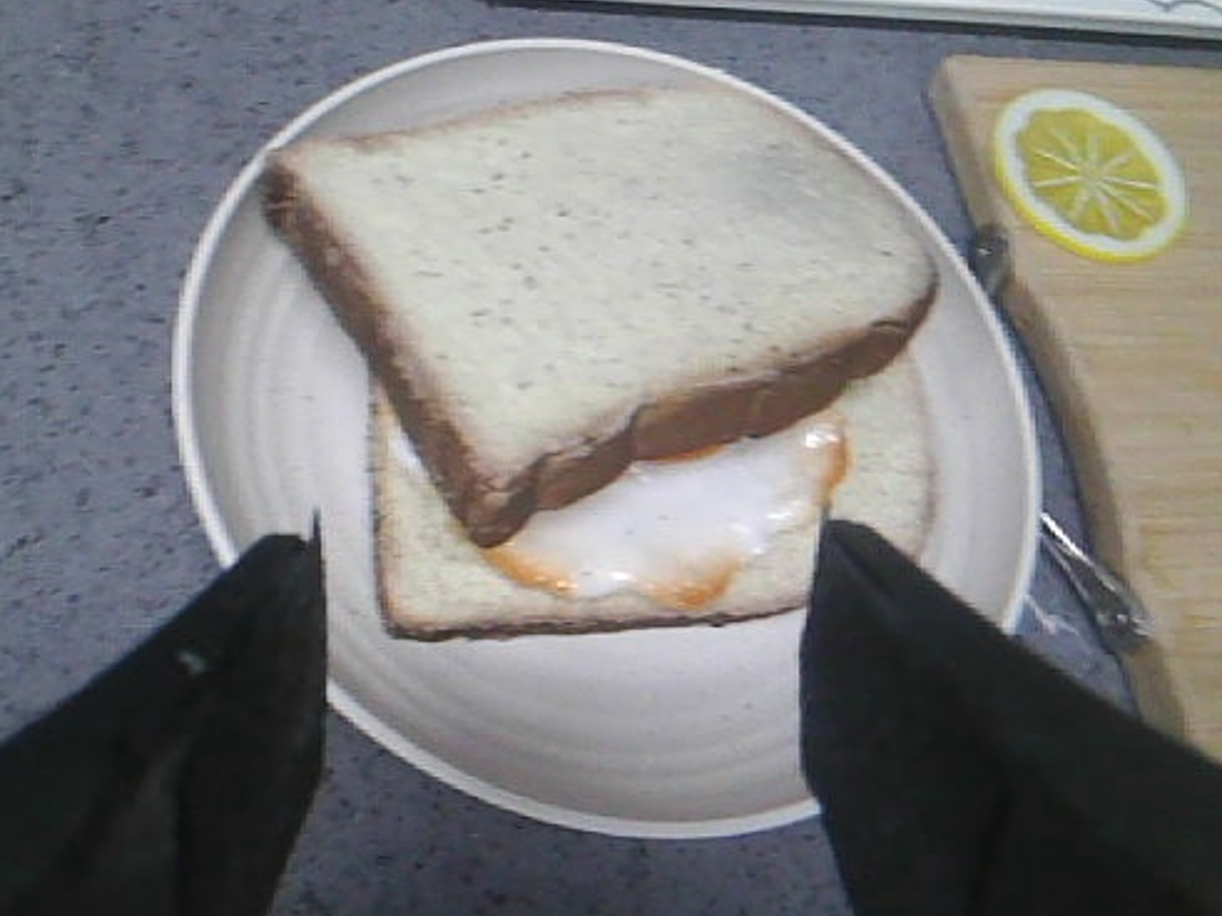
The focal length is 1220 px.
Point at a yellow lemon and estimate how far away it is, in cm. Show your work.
Position in the image: (1091, 177)
Opposite edges: (998, 115), (1176, 234)
Span in the image = √((1176 − 998)² + (234 − 115)²) = 214 px
Actual span ≈ 6.0 cm
Depth = focal length × actual span / span in the image = 1220 × 6.0 / 214 = 34.2 cm
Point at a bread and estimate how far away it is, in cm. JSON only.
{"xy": [583, 287], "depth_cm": 26.5}
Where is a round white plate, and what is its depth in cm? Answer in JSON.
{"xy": [653, 730], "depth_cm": 26.1}
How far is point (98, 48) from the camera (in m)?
0.33
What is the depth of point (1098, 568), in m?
0.30
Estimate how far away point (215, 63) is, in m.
0.34
